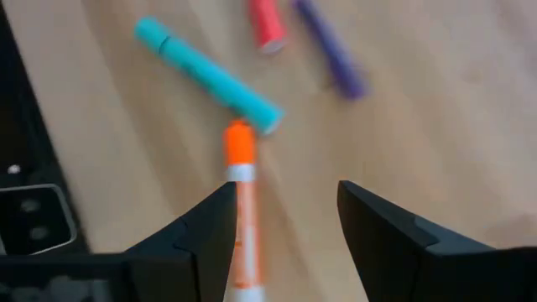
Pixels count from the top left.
The teal marker located at <205, 74> sits, compared with the purple marker located at <329, 49>, to the left in the photo.
Vertical direction of the teal marker located at <205, 74> from the red marker located at <267, 23> in the frame: down
